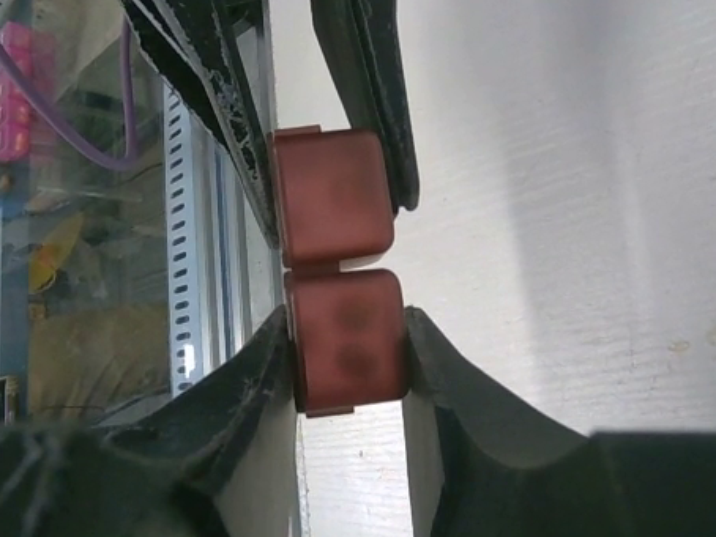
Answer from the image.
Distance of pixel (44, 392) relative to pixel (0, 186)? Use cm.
It comes to 23.7cm.
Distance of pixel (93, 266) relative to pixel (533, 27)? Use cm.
It comes to 41.6cm.
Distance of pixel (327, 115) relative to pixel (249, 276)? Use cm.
It comes to 10.7cm.
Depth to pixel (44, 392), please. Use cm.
I'd say 56.6cm.
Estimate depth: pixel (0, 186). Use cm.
Roughly 64.8cm.
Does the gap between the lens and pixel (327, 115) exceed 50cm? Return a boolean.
False
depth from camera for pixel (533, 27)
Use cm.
Somewhere near 24.6cm.
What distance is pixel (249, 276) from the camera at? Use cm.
36.6cm, roughly.
